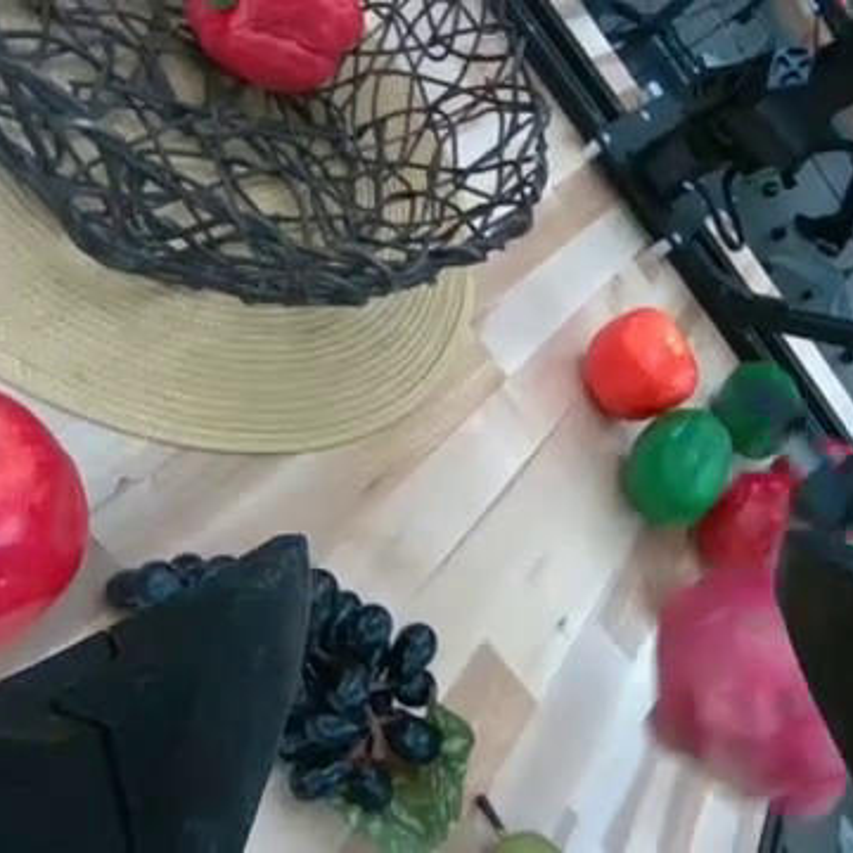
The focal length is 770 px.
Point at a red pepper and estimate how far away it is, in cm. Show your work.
Location: (280, 43)
Endpoints: (202, 47), (351, 47)
Span in the image = 351 − 202 = 149 px
True span ≈ 7.5 cm
Depth = focal length × true span ÷ span in the image = 770 × 7.5 ÷ 149 = 38.8 cm
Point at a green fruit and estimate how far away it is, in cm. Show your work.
Location: (681, 453)
Endpoints: (677, 411), (677, 524)
Span in the image = 524 − 411 = 113 px
True span ≈ 7.5 cm
Depth = focal length × true span ÷ span in the image = 770 × 7.5 ÷ 113 = 51.1 cm
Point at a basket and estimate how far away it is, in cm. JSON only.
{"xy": [337, 169], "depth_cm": 45.9}
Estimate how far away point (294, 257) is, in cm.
27.2
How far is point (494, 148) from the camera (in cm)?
43.0
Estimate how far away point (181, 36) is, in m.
0.407
